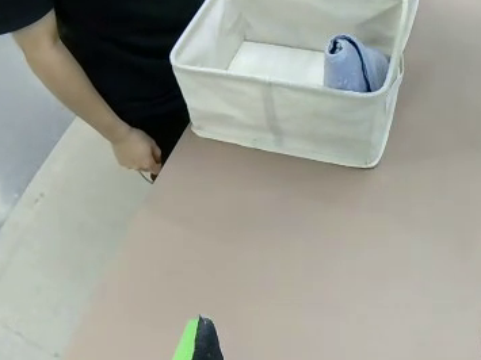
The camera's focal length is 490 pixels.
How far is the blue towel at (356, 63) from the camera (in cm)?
59.2
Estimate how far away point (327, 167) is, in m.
0.667
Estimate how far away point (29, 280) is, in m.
1.519
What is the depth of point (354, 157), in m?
0.645
